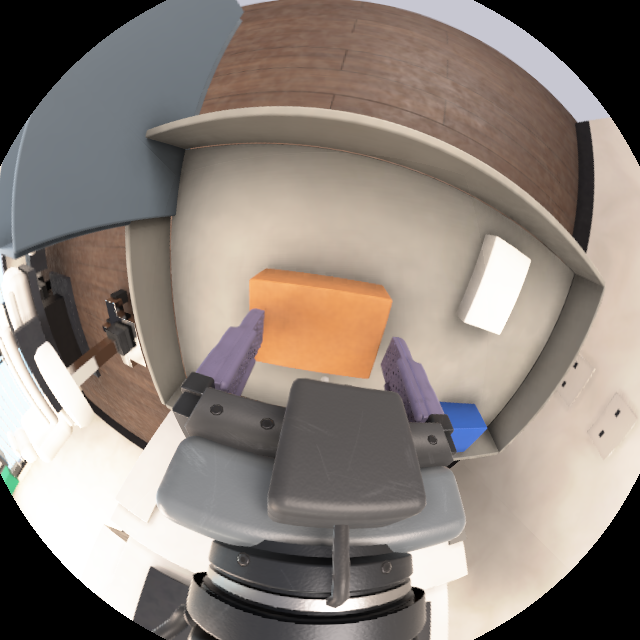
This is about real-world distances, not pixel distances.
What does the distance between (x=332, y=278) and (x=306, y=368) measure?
0.269 feet

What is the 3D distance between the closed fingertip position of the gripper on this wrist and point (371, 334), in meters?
0.04

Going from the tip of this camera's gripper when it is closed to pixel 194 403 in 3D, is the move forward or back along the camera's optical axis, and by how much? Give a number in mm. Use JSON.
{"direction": "back", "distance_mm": 87}

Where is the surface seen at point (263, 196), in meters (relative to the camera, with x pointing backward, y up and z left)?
(-0.161, 0.108, 0.049)

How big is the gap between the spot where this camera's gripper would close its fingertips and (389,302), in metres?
0.05

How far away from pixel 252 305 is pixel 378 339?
4.10 inches

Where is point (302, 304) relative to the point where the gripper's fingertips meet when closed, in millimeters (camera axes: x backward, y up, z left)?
(-2, 26, 18)

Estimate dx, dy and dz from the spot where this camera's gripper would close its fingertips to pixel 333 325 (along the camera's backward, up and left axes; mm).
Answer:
(-7, 10, -6)

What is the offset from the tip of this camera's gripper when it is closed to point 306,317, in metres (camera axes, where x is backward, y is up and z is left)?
(-0.007, 0.016, 0.015)

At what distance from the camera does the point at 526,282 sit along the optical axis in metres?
0.16

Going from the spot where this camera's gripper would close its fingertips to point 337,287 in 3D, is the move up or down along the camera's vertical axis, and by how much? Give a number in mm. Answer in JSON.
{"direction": "up", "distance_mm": 39}

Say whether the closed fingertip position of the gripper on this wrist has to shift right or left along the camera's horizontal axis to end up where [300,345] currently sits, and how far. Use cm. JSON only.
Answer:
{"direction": "left", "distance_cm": 2.1}

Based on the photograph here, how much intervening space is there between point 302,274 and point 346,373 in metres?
0.10

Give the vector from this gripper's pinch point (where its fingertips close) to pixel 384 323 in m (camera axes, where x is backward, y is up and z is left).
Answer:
(-0.003, 0.012, -0.045)

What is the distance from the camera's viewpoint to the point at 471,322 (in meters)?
0.17

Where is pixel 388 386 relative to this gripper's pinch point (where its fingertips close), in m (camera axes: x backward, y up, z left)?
(0.021, -0.031, -0.042)

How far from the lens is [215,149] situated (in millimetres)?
140

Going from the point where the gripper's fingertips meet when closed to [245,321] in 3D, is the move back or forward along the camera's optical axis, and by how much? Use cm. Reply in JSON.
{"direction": "back", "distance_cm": 2.7}

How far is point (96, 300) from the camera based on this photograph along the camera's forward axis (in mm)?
938

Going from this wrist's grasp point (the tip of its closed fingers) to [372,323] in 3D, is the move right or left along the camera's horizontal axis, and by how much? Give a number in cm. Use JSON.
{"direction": "right", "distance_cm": 3.6}
